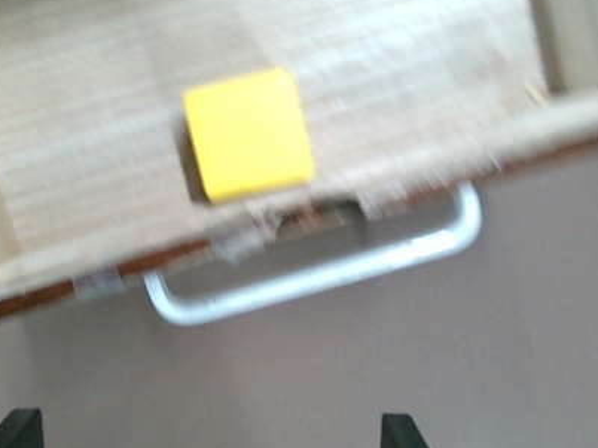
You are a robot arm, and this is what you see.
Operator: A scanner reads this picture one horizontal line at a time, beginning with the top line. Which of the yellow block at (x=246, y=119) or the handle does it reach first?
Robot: the yellow block
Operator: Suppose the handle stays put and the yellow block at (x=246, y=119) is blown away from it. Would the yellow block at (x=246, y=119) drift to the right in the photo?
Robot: no
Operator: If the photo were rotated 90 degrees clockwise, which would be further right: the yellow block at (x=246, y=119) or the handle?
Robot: the yellow block
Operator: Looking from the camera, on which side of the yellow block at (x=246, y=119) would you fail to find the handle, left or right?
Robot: left
